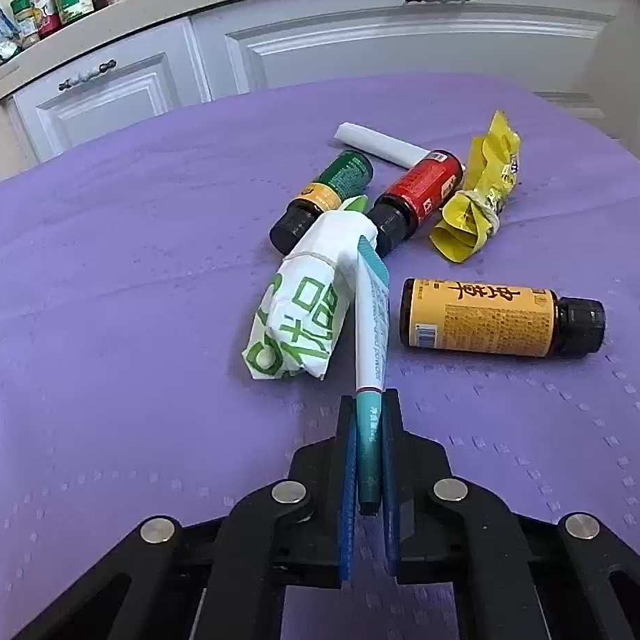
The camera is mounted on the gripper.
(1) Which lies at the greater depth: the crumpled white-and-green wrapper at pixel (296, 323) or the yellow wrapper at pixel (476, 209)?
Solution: The yellow wrapper is the more distant one.
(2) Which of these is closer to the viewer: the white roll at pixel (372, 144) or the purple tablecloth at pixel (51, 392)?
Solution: The purple tablecloth is closer.
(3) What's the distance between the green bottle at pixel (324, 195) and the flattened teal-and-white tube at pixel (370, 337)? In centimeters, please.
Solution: It comes to 9.3 centimeters.
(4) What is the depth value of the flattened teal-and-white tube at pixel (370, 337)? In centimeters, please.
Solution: The depth is 12.9 centimeters.
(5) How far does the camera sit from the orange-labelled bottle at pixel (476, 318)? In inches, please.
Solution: Roughly 5.2 inches.
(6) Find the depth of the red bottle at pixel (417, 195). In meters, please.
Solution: Somewhere near 0.189 meters.
